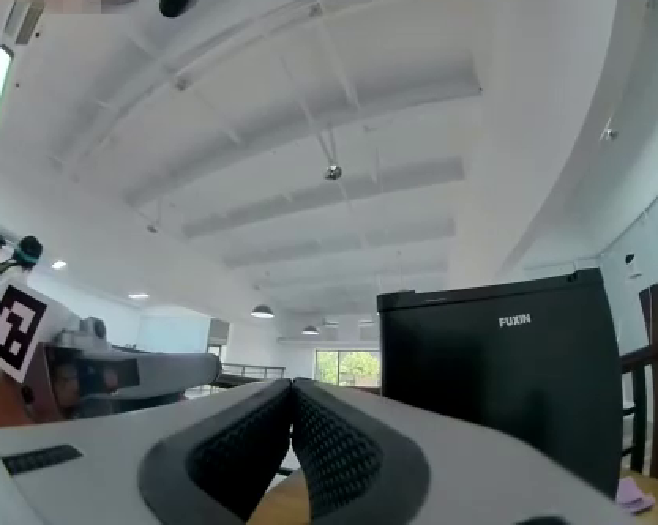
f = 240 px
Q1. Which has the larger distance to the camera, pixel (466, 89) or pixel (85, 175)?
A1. pixel (85, 175)

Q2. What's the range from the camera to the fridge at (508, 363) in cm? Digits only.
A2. 30

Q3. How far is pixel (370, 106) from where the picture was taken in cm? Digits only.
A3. 242

